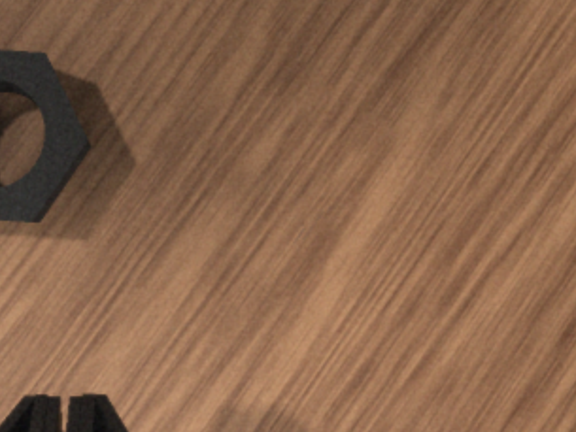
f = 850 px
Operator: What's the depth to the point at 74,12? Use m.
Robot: 0.171 metres
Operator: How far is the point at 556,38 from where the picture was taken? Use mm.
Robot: 190 millimetres
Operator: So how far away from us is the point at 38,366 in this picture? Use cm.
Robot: 16.9 centimetres
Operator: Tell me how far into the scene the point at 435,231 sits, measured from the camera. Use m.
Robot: 0.185 metres
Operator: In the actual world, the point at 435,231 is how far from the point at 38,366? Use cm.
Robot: 8.5 centimetres
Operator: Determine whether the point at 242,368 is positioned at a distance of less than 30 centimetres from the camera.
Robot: yes
